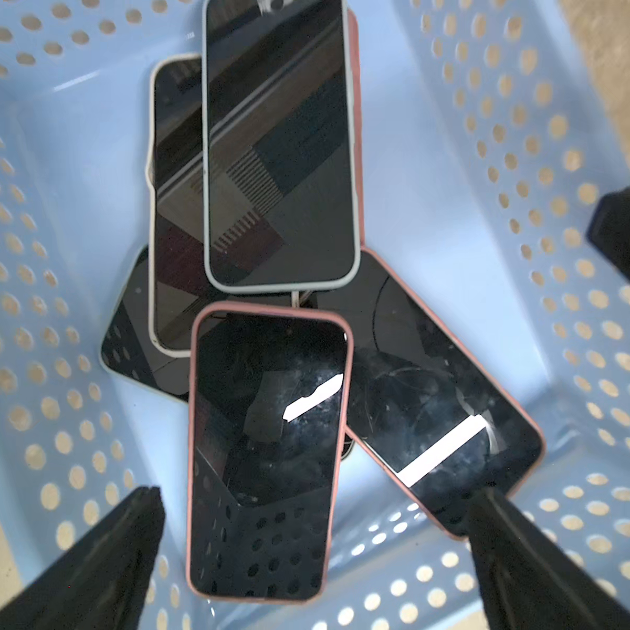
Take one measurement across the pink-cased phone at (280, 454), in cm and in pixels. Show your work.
Actual size ~ 7.3 cm
Edges: (188, 447), (340, 460)
Size in pixels = sqrt((340 - 188)**2 + (460 - 447)**2) = 153 px
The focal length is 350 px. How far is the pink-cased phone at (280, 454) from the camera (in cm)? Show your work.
Distance from the camera = focal length * actual size / size in pixels = 350 * 7.3 / 153 = 16.7 cm
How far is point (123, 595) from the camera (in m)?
0.080
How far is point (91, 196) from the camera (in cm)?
18.9
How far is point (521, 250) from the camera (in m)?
0.194
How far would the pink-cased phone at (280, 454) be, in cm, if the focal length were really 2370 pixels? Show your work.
Distance from the camera = focal length * actual size / size in pixels = 2370 * 7.3 / 153 = 113.1 cm
